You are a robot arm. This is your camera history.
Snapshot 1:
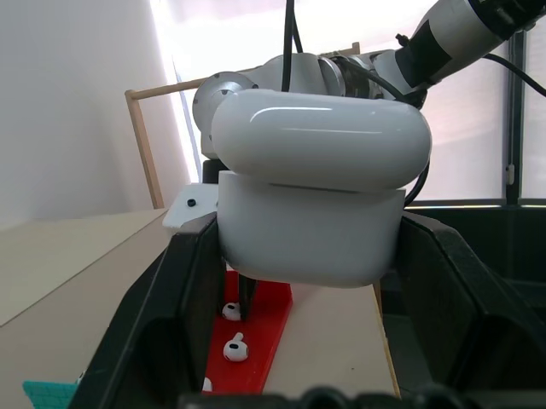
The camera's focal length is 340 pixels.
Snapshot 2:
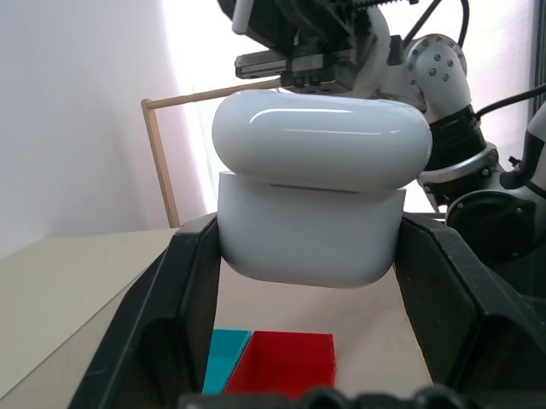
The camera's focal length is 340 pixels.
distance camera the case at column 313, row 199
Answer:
It's about 0.085m away.
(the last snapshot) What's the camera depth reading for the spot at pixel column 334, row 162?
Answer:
Its depth is about 0.074m.
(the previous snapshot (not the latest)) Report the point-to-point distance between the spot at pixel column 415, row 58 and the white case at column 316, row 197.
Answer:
0.271m or so.
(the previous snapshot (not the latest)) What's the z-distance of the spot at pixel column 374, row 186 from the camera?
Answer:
Somewhere near 0.079m.
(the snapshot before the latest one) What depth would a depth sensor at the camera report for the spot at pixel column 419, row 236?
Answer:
The depth is 0.078m.
